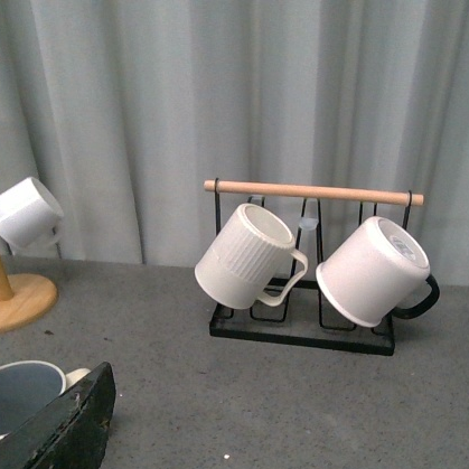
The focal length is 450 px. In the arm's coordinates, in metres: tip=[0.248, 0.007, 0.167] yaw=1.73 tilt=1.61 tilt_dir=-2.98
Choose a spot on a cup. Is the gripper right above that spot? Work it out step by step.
Cup: at (7, 401)
Where the gripper would land: below the picture
Error right in the picture ≈ -0.222 m
Error up in the picture ≈ 0.204 m
Picture right, in the arm's axes = (cos(yaw), sin(yaw)) = (cos(1.73), sin(1.73)) = (-0.159, 0.987)
Picture up, in the arm's axes = (-sin(yaw), cos(yaw)) = (-0.987, -0.159)
Move = error right · picture right + error up · picture up = -0.222 · (-0.159, 0.987) + 0.204 · (-0.987, -0.159) = (-0.166, -0.252) m
Goal = tip + move = (0.248, 0.007) + (-0.166, -0.252) = (0.082, -0.245) m
Length of the move = √((-0.166)² + (-0.252)²) = 0.302 m
Lined up (within 0.02 m)? 0.302 ≥ 0.02, so no
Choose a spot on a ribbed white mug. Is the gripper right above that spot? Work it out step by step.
Ribbed white mug: at (246, 261)
Where the gripper would land: below the picture
Error right in the picture ≈ -0.020 m
Error up in the picture ≈ 0.352 m
Picture right, in the arm's axes = (cos(yaw), sin(yaw)) = (cos(1.73), sin(1.73)) = (-0.159, 0.987)
Picture up, in the arm's axes = (-sin(yaw), cos(yaw)) = (-0.987, -0.159)
Move = error right · picture right + error up · picture up = -0.020 · (-0.159, 0.987) + 0.352 · (-0.987, -0.159) = (-0.344, -0.076) m
Goal = tip + move = (0.248, 0.007) + (-0.344, -0.076) = (-0.096, -0.069) m
Length of the move = √((-0.344)² + (-0.076)²) = 0.352 m
Lined up (within 0.02 m)? 0.352 ≥ 0.02, so no
